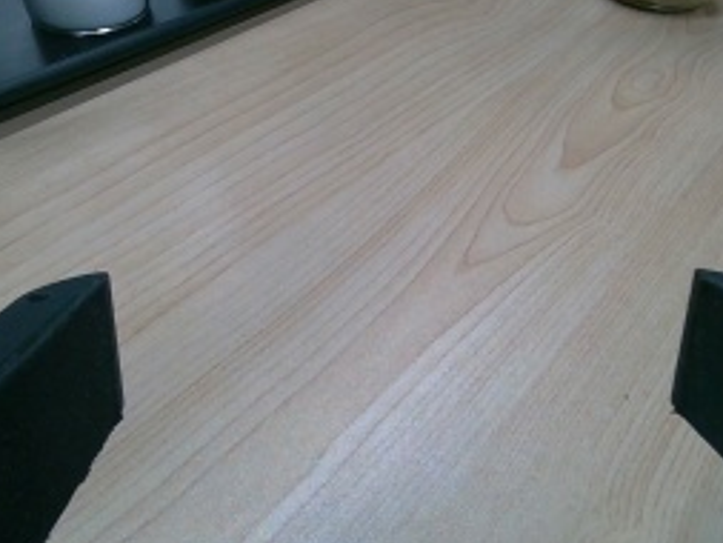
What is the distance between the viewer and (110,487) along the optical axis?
0.562ft

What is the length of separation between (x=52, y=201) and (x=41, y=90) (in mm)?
92

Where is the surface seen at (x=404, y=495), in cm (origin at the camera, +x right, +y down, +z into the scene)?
(1.2, 6.3, 17.7)

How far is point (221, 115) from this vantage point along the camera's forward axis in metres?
0.316

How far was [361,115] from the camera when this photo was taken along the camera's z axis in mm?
325

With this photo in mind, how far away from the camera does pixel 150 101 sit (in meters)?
0.321

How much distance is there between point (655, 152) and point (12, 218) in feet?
0.993

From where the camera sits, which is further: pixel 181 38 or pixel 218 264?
pixel 181 38

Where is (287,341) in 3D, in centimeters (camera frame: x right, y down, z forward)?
(-2.6, 2.4, 21.4)

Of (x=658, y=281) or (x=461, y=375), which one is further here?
(x=658, y=281)

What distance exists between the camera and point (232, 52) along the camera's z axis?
1.204ft

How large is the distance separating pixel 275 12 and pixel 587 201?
246mm

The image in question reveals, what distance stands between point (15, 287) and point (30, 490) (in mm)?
177

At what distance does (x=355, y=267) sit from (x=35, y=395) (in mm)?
175

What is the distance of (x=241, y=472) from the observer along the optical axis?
178 mm

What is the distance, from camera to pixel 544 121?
333 mm

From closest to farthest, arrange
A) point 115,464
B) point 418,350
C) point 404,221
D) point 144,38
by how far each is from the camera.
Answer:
point 115,464 → point 418,350 → point 404,221 → point 144,38

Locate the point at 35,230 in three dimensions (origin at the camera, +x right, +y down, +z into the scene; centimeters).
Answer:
(-13.2, -1.7, 24.5)

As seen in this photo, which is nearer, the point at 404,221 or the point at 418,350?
the point at 418,350

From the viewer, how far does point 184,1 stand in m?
0.385

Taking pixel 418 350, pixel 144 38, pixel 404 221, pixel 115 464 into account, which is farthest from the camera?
pixel 144 38

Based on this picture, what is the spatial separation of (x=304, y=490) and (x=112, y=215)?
0.480 feet

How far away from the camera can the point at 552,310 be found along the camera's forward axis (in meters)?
0.233
